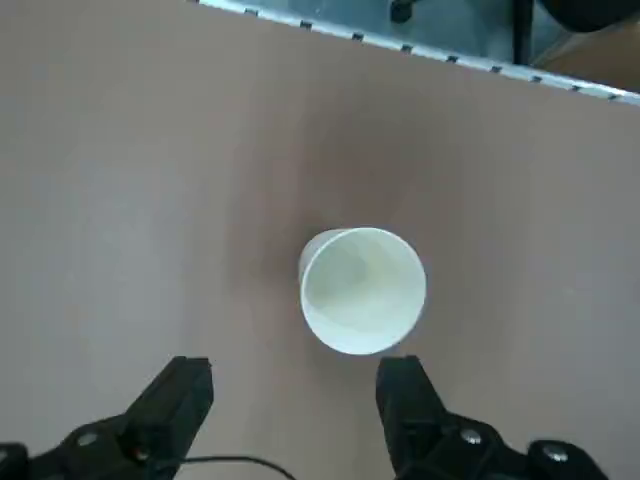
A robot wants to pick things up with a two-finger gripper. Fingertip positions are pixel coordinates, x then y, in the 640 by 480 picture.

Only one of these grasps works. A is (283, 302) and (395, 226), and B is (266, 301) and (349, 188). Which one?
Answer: A

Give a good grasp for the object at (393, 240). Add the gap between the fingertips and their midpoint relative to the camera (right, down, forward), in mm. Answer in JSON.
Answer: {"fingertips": [[307, 334], [395, 230]], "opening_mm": 90, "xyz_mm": [19, 25, 256]}

